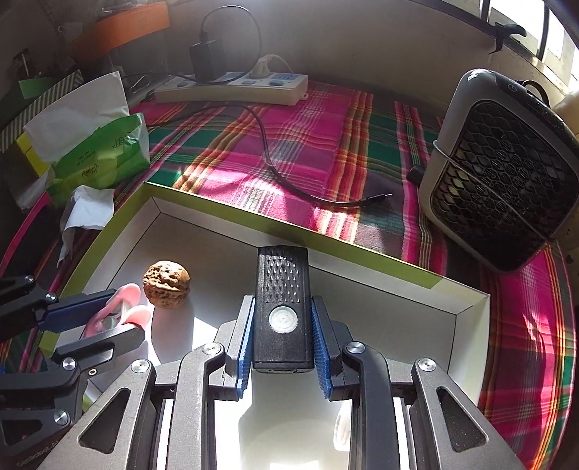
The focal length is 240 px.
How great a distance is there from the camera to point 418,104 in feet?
1.08

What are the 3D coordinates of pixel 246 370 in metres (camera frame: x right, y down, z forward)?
(-0.016, 0.050, 0.077)

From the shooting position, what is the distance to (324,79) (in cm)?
35.8

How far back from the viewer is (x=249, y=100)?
286 millimetres

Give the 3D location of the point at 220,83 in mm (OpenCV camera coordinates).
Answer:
(-98, -221, 286)

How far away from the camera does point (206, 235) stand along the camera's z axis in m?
0.16

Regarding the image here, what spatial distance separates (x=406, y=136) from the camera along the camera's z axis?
25.1cm

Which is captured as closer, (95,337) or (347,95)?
(95,337)

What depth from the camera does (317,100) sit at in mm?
295

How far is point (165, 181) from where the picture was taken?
0.20 metres

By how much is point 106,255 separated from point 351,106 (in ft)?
1.08

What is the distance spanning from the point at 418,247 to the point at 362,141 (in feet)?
0.45

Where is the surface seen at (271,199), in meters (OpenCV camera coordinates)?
(-0.014, -0.027, 0.179)

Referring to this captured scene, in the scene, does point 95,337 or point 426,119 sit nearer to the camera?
point 95,337

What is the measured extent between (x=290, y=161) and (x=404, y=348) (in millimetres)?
176

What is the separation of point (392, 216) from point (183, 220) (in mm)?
162

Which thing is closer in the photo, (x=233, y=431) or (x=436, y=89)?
(x=233, y=431)

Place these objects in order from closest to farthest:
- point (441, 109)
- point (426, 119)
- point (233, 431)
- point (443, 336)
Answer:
1. point (233, 431)
2. point (443, 336)
3. point (426, 119)
4. point (441, 109)

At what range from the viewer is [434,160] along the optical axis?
0.456ft

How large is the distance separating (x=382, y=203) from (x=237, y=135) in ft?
0.53

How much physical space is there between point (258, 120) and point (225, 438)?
0.29 metres

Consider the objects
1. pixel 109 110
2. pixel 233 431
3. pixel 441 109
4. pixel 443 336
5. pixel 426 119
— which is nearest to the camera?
pixel 233 431

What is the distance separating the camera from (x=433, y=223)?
0.16 m
